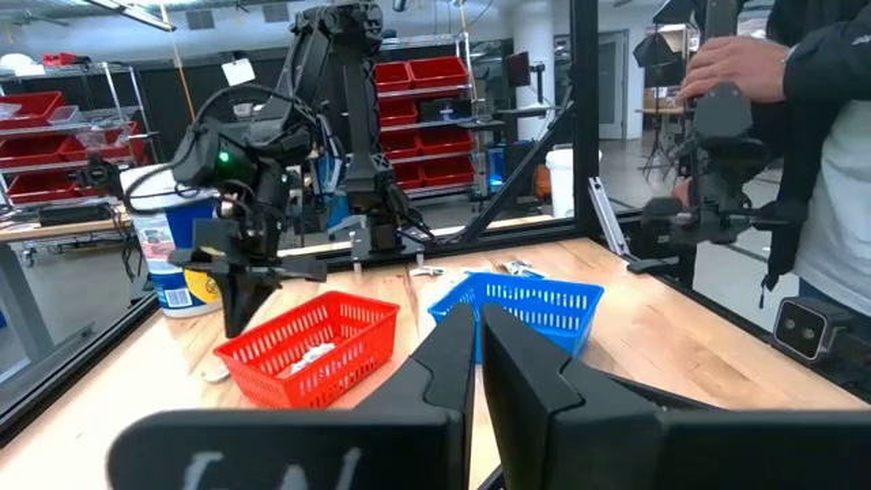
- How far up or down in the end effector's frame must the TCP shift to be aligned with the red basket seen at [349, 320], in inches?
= 7.6 down
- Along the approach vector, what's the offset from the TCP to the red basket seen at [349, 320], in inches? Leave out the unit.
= 13.8
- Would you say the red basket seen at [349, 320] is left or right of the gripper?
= left
